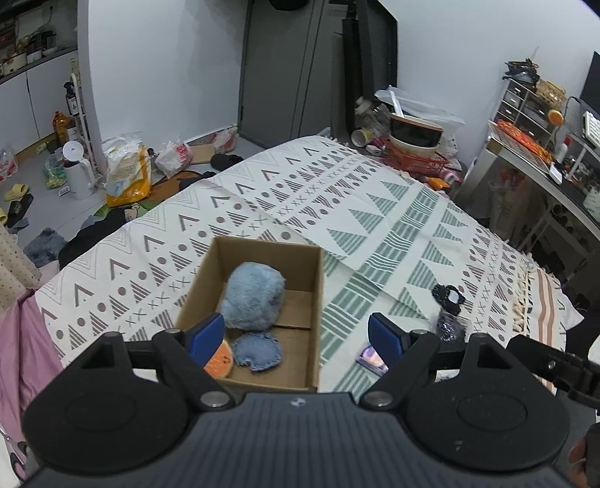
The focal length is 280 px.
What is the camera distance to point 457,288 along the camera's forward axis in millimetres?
461

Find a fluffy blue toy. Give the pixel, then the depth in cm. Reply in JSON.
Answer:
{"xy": [253, 297], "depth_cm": 32.6}

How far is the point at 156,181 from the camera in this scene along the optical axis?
126.1 cm

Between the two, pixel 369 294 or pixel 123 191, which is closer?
pixel 369 294

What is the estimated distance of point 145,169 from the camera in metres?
1.12

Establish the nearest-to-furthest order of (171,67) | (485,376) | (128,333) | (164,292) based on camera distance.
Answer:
(485,376), (128,333), (164,292), (171,67)

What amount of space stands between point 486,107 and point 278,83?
1.06m

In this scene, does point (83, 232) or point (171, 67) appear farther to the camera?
point (171, 67)

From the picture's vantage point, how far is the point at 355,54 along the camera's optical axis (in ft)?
2.30

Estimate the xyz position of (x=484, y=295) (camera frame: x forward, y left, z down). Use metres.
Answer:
(0.464, -0.374, 0.090)

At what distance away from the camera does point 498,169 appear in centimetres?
82.6

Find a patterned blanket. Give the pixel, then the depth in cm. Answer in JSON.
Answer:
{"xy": [375, 210], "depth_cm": 58.8}

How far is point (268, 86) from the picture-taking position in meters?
1.39

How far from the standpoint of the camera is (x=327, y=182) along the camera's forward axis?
2.083 feet

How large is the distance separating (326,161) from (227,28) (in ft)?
3.80

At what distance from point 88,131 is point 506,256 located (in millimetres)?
1839

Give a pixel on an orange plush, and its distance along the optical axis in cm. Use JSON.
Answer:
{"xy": [221, 360], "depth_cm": 30.3}

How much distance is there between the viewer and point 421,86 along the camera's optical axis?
89.9cm

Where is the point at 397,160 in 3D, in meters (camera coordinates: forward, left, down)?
(0.721, -0.282, -0.253)

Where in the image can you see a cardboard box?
(317, 300)

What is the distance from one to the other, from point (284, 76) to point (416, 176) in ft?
3.27
